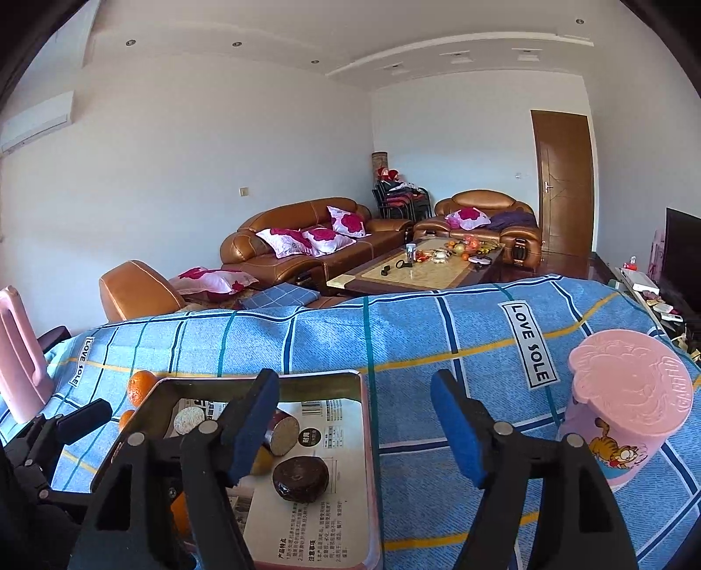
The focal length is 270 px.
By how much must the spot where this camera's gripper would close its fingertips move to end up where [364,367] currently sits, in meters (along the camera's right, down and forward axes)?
(0.008, 0.023, 0.111)

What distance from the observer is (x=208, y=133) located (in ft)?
6.411

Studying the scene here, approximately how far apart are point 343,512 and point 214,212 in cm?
267.3

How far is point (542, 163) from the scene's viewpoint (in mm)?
2763

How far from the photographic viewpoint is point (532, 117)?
2526 millimetres

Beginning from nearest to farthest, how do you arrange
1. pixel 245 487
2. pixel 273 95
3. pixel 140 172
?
pixel 245 487
pixel 140 172
pixel 273 95

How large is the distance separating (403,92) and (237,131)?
9.361ft

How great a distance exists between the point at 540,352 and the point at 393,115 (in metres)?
4.660

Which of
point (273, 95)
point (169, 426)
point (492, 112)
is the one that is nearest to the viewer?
point (169, 426)

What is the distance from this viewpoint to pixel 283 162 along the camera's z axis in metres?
2.758

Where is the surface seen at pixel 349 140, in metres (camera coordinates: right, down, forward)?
(-0.060, -2.452, 3.573)

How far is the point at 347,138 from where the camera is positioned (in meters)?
3.516

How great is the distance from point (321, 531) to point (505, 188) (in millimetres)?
4192

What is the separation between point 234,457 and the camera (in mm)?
70

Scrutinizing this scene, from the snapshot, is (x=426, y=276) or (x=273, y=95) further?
(x=273, y=95)

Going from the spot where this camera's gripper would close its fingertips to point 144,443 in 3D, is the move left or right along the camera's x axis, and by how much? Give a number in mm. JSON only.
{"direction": "left", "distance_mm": 78}

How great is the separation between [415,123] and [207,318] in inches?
175.15

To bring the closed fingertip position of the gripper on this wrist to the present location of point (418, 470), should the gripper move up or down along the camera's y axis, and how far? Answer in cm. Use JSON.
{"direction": "down", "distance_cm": 8.3}

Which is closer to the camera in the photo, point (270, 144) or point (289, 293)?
point (289, 293)

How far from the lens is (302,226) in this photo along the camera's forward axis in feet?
8.900

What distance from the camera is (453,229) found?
2.940 meters

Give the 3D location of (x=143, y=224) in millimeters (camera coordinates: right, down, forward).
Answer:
(-1766, -648, 1684)

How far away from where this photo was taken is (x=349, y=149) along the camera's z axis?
3605 millimetres

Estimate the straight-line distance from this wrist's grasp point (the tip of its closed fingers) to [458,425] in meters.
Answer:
0.060

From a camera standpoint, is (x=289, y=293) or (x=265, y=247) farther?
(x=265, y=247)

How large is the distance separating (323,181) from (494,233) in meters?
2.234

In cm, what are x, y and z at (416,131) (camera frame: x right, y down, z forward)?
(99.8, -268.9, 356.3)
